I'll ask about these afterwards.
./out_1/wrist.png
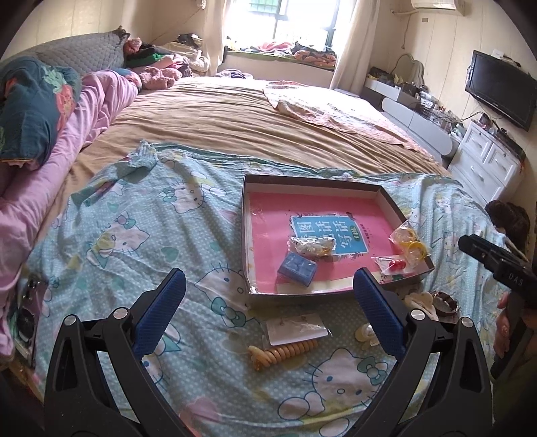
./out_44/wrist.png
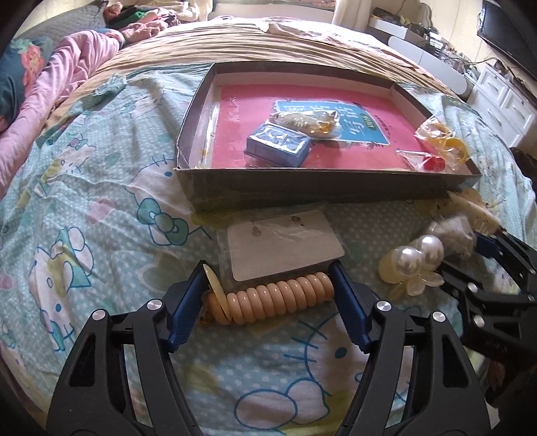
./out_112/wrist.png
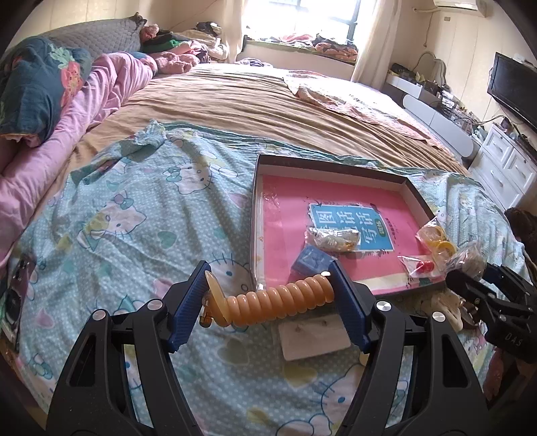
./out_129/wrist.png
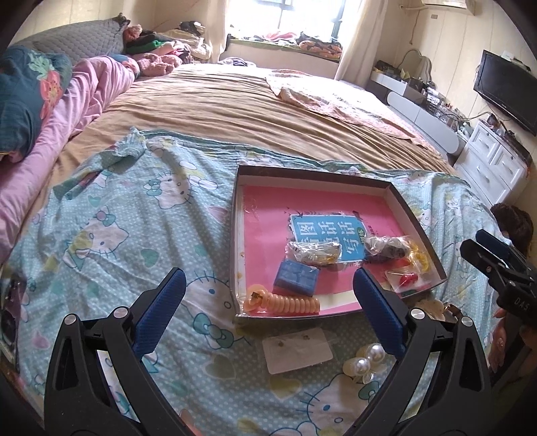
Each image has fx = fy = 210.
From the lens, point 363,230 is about 11.7 inches away.
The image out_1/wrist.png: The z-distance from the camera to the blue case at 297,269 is 9.6 inches.
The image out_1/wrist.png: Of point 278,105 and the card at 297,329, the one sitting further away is point 278,105.
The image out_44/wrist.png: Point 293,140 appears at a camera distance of 5.6 inches.
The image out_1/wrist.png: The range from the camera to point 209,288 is 9.1 inches.
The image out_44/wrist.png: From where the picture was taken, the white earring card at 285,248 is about 4.5 inches away.
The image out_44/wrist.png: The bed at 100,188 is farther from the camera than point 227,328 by 2.0 inches.
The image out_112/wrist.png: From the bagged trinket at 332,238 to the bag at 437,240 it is 7.3 inches.
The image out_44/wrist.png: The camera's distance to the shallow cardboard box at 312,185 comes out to 4.8 inches.
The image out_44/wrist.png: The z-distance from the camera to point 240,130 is 7.4 inches.
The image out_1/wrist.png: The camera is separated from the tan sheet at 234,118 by 26.2 inches.
